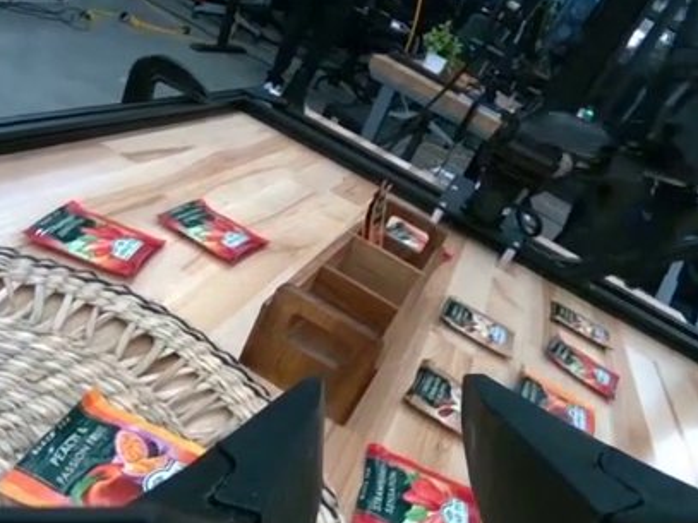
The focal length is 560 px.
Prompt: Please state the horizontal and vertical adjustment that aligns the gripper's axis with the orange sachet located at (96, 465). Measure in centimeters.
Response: 12 centimetres left, then 9 centimetres down.

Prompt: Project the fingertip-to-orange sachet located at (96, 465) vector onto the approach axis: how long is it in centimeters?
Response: 10 centimetres.

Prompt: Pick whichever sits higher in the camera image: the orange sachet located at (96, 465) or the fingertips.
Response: The fingertips.

